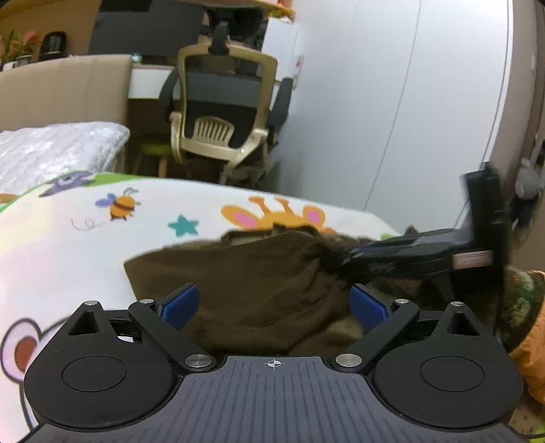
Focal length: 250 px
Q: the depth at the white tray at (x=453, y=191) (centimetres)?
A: I don't see the white tray anywhere in the frame.
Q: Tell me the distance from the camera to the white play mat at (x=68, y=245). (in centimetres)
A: About 23.5 cm
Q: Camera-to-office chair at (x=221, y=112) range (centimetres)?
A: About 108.6 cm
